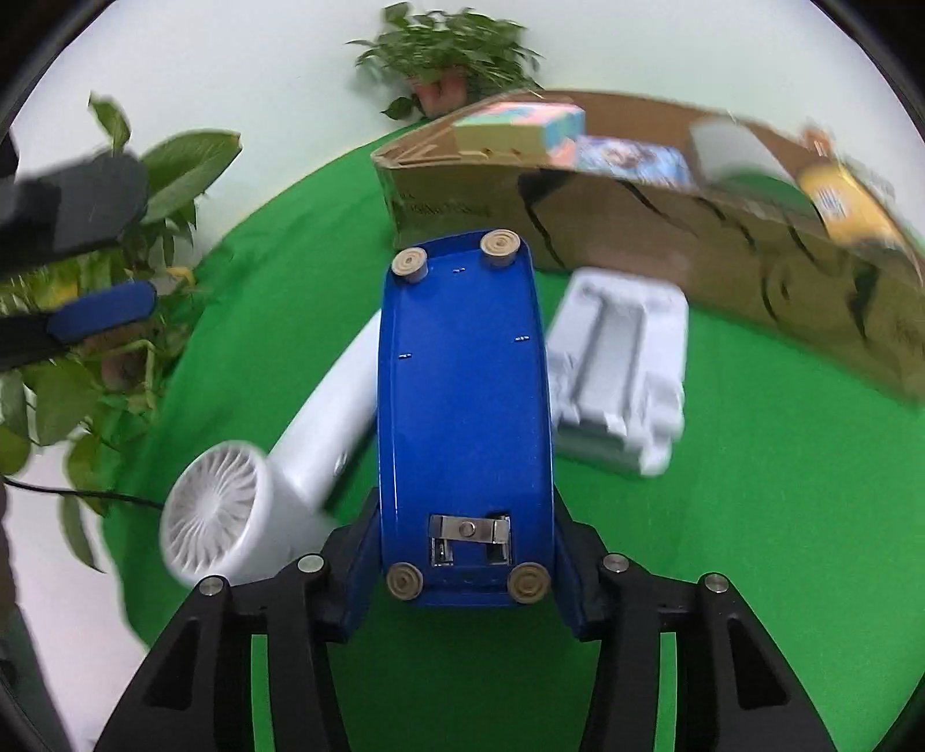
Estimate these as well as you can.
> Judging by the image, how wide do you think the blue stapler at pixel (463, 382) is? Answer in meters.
It's about 0.054 meters across.
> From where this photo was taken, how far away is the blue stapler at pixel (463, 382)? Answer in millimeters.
The depth is 111 millimeters.
